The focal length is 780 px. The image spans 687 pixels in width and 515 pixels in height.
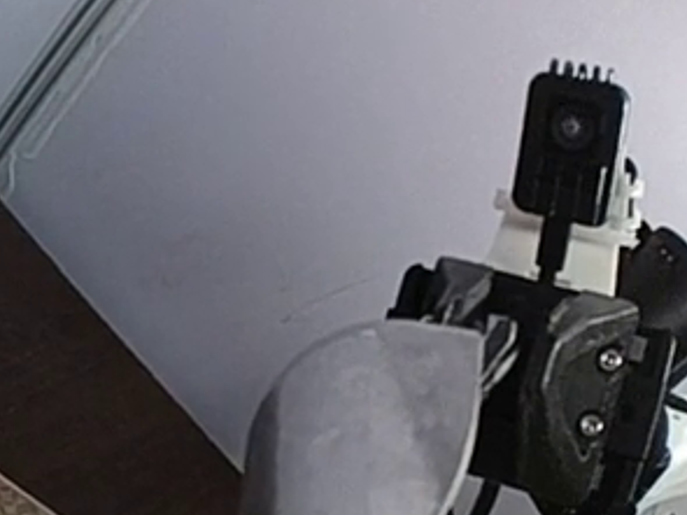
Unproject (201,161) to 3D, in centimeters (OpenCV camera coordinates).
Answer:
(-15.7, -10.7, 85.8)

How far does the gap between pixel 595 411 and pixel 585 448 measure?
0.041ft

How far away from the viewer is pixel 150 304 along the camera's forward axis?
0.89 meters

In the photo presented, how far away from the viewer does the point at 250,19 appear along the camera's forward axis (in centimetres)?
83.2

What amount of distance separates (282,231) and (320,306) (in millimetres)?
89

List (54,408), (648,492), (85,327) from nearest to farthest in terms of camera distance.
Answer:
(648,492) → (54,408) → (85,327)

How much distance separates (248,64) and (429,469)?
0.78 m

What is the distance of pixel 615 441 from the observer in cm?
26.0

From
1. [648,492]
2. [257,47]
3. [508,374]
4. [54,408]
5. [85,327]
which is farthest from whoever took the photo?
[257,47]

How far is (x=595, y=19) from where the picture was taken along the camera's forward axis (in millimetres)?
741

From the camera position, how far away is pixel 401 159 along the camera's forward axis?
0.80 meters

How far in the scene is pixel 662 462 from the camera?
387 mm

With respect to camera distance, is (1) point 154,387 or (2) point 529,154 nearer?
(2) point 529,154

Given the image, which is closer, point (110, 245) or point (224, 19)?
point (224, 19)

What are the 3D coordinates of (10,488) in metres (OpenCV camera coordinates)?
(-0.216, 0.152, 0.467)

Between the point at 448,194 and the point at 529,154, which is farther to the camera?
the point at 448,194

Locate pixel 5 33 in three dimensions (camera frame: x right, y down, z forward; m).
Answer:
(-0.362, -0.250, 0.780)

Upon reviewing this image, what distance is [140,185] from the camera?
87.9cm

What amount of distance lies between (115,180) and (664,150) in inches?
23.82

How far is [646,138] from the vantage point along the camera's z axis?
0.74m

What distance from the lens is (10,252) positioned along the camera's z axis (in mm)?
782

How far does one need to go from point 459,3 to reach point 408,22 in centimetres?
5.7

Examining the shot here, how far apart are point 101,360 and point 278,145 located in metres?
0.29
